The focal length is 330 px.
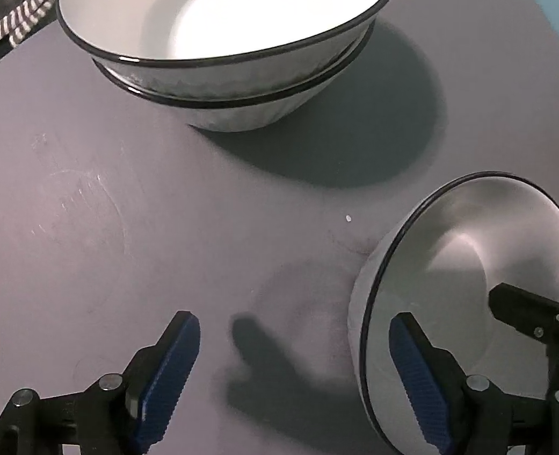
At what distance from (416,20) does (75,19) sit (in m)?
0.180

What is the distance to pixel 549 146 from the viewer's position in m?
0.159

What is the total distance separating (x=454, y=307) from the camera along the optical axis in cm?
13.7

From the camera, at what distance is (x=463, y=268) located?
13.8 cm

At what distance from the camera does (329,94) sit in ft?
0.490

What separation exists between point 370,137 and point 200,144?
0.080 m

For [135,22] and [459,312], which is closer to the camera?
[135,22]

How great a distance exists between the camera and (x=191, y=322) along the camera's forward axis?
106 millimetres

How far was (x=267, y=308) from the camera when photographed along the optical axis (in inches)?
5.52

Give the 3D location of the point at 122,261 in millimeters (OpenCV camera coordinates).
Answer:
(-71, 15, 137)

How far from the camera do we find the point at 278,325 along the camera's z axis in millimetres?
140

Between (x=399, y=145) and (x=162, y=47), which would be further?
(x=399, y=145)

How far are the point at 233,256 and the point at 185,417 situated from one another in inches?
3.22

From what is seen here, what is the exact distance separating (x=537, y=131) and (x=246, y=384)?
0.745 feet

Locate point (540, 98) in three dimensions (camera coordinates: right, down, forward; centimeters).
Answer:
(18.0, -9.1, 16.1)

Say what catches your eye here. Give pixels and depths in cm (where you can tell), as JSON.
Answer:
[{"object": "grey round table", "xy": [131, 215], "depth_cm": 13.9}, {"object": "striped cloth", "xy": [19, 11]}]

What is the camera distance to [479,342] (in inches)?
5.35

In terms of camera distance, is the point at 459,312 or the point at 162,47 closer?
the point at 162,47
